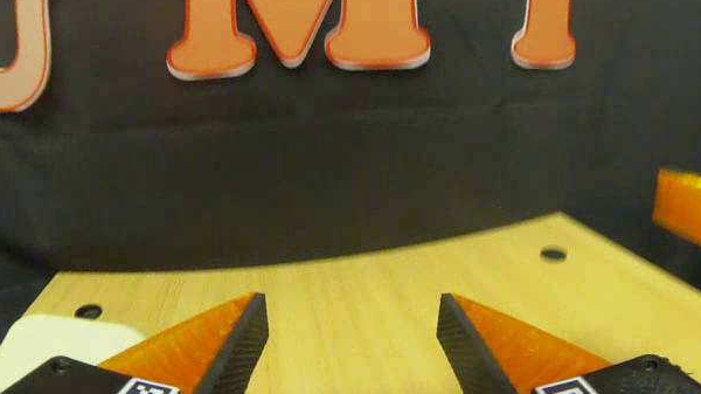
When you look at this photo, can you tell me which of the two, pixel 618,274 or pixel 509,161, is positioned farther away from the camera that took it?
Pixel 509,161
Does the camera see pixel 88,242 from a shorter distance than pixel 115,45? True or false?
False
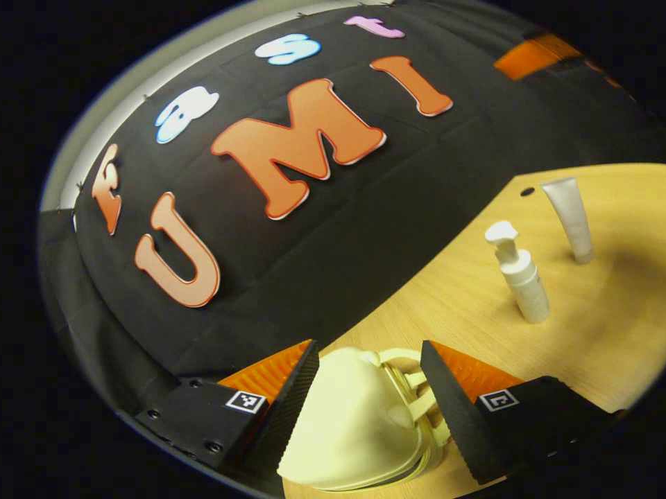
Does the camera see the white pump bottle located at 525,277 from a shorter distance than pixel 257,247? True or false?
True
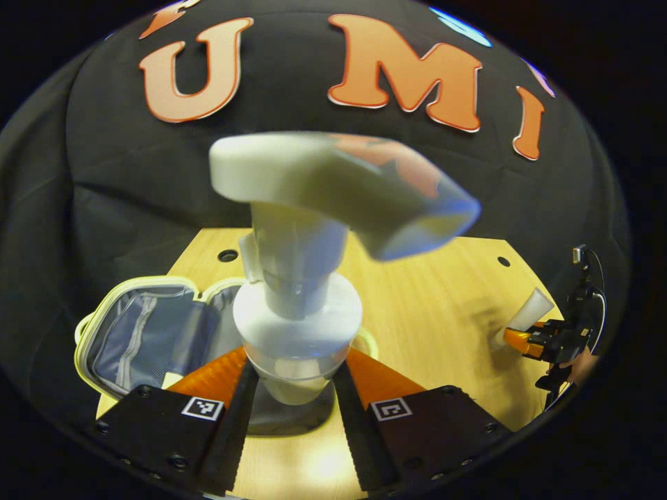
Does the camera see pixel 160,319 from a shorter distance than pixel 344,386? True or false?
False
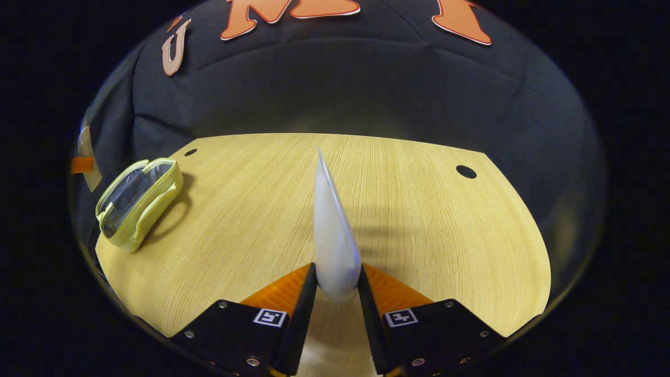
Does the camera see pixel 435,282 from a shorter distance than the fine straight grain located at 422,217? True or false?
True
